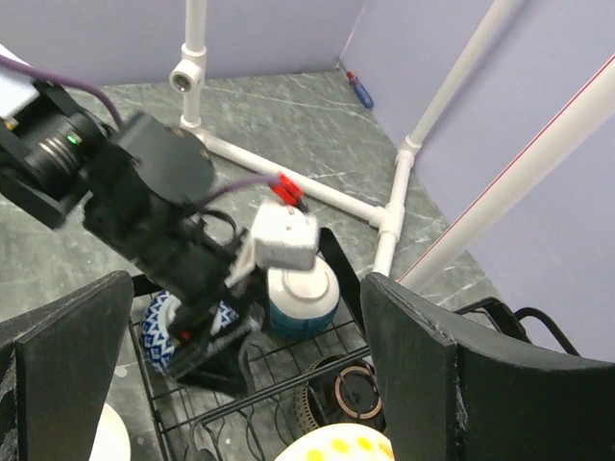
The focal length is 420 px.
Left or right: which way must the jaws travel to line up with the yellow-dotted bowl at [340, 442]? Return JSON. Answer: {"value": "right"}
depth from camera for the yellow-dotted bowl
I need it in m. Return JSON. Answer: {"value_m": 0.234}
